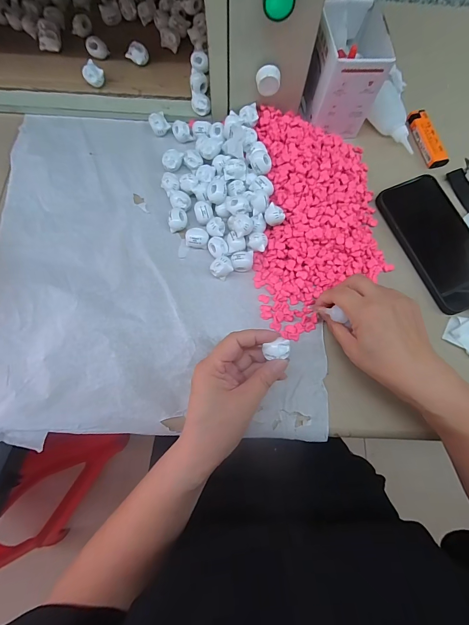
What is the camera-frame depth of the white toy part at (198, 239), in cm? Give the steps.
Edges: (184, 237), (209, 237)
Real span parallel to the image plane ≈ 2.7 cm
Span in the image = 209 − 184 = 25 px
Focal length ≈ 310 px
Distance = focal length × real span ÷ span in the image = 310 × 2.7 ÷ 25 = 33.5 cm
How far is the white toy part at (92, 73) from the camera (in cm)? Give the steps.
Edges: (83, 66), (104, 84)
Real span parallel to the image plane ≈ 3.5 cm
Span in the image = √((104 − 83)² + (84 − 66)²) = 28 px
Distance = focal length × real span ÷ span in the image = 310 × 3.5 ÷ 28 = 38.8 cm
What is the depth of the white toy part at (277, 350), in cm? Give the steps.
Edges: (261, 349), (290, 349)
Real span parallel to the image plane ≈ 2.6 cm
Span in the image = 290 − 261 = 29 px
Distance = focal length × real span ÷ span in the image = 310 × 2.6 ÷ 29 = 27.8 cm
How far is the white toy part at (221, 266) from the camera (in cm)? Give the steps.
Edges: (213, 276), (230, 259)
Real span parallel to the image plane ≈ 2.6 cm
Span in the image = √((230 − 213)² + (276 − 259)²) = 24 px
Distance = focal length × real span ÷ span in the image = 310 × 2.6 ÷ 24 = 33.6 cm
